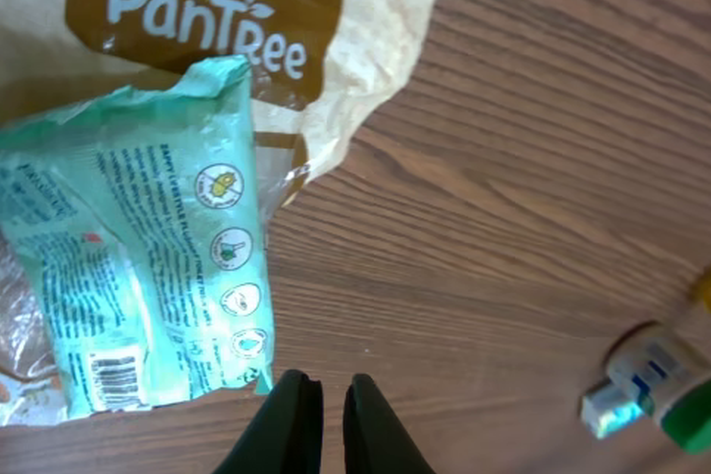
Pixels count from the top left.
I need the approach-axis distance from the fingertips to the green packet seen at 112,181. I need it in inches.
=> 1.6 in
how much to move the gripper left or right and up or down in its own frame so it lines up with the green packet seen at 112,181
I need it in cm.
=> 5.3 cm to the left, 3.0 cm up
